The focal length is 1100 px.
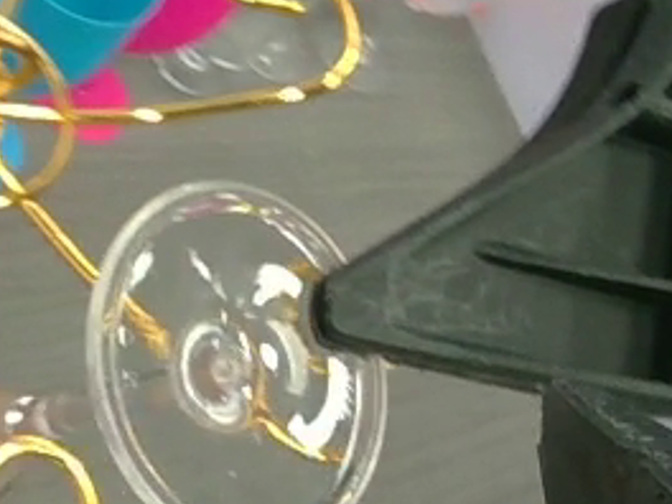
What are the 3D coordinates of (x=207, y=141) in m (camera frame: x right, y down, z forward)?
(-0.091, -0.077, 0.764)

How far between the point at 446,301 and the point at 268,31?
2.197ft

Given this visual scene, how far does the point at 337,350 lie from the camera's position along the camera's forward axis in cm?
21.7

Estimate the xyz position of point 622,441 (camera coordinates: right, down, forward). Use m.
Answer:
(0.028, 0.019, 0.112)

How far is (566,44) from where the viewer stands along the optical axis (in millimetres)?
1023

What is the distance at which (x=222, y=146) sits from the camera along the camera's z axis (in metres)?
0.772

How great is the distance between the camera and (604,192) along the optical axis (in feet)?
0.775

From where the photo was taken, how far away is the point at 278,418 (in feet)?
0.669

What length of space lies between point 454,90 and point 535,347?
0.785m

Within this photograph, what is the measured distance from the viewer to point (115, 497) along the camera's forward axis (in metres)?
0.595

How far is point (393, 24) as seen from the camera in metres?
0.979

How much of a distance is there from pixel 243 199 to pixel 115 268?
0.032 metres

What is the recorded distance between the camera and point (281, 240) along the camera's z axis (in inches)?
8.55

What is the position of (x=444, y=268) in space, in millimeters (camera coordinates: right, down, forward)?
(21, 3, 223)

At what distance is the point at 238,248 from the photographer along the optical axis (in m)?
0.209
